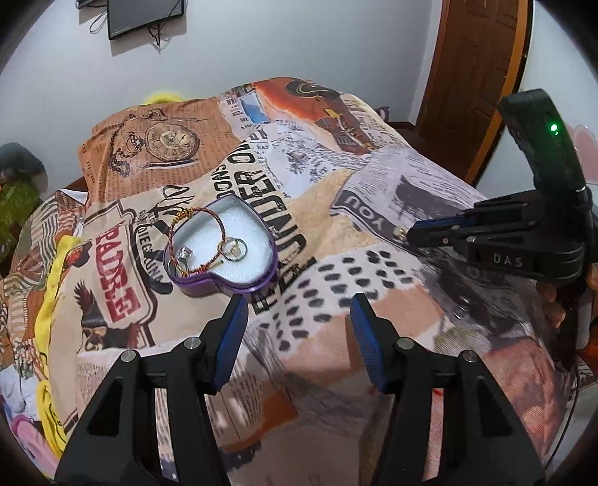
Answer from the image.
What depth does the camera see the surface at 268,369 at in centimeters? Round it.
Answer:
About 14 centimetres.
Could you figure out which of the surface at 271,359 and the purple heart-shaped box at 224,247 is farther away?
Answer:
The purple heart-shaped box at 224,247.
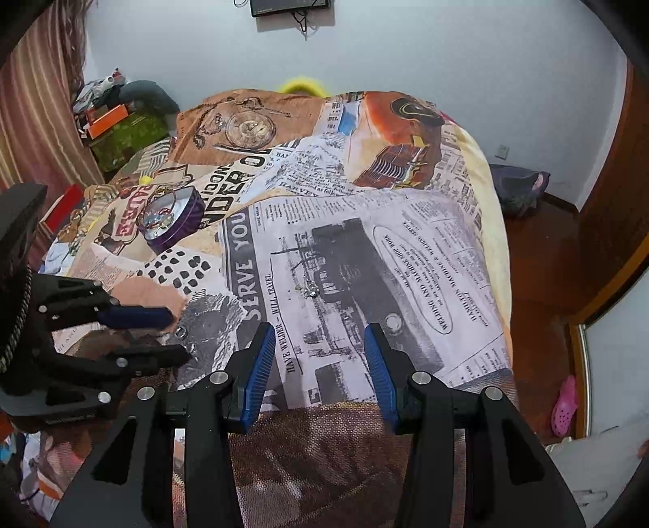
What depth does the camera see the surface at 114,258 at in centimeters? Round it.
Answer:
About 28 centimetres.
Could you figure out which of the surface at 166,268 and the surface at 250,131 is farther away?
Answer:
The surface at 250,131.
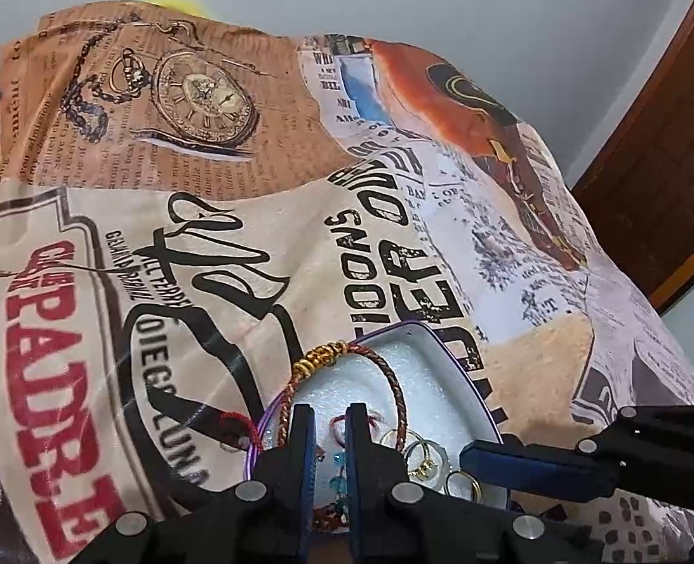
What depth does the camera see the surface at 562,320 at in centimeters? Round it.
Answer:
About 21 centimetres.
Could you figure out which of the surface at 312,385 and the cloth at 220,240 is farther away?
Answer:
The cloth at 220,240.
